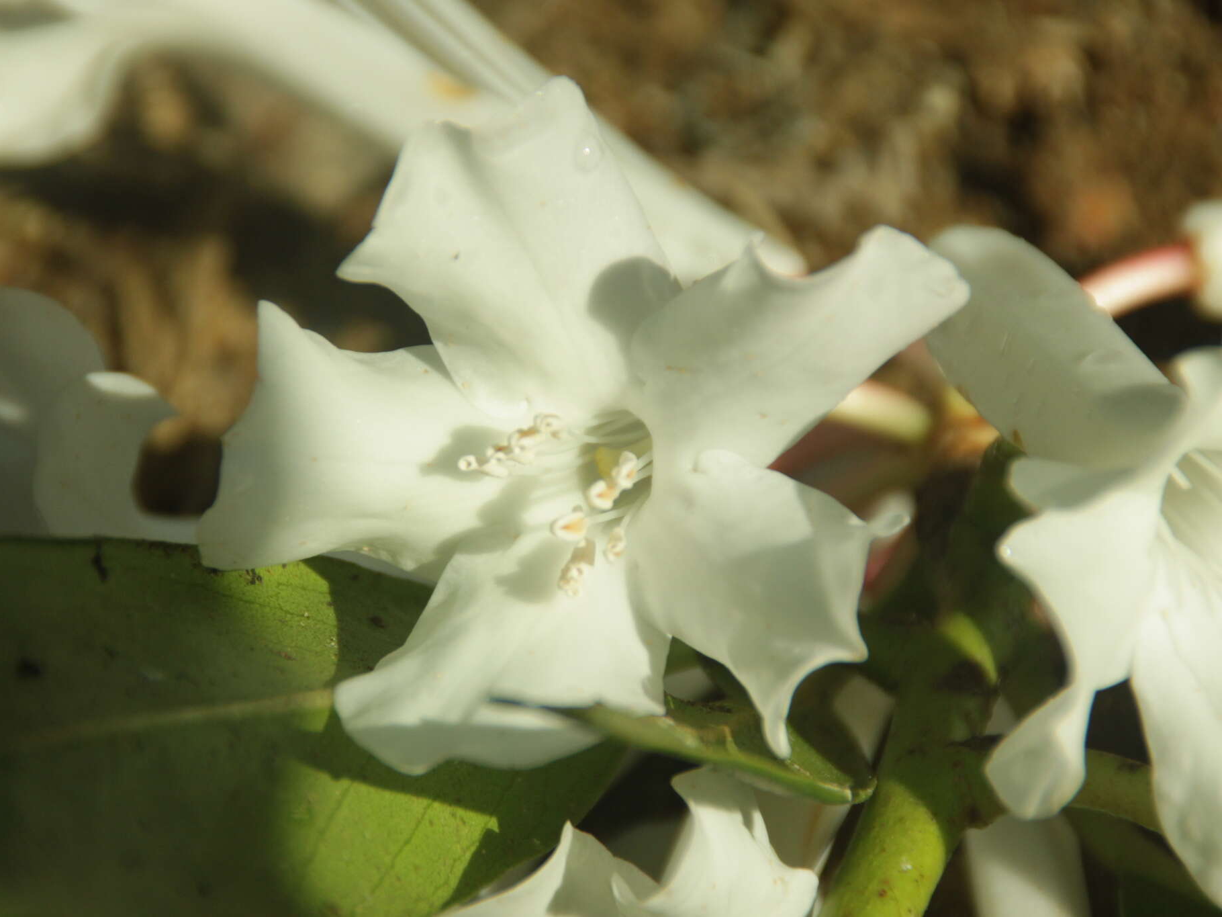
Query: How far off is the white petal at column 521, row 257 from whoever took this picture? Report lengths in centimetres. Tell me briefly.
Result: The camera is 15.4 cm from the white petal at column 521, row 257.
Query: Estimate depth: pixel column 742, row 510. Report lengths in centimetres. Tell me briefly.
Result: I'd say 14.5 cm.
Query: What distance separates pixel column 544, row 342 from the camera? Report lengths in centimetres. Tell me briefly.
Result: It's about 15.9 cm away.
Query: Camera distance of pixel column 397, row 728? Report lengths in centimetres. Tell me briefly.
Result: 14.2 cm, roughly.
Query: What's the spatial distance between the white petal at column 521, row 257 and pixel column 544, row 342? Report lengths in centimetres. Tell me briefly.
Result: Approximately 0.9 cm.
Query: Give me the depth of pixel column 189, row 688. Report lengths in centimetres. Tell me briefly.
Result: 15.2 cm, roughly.
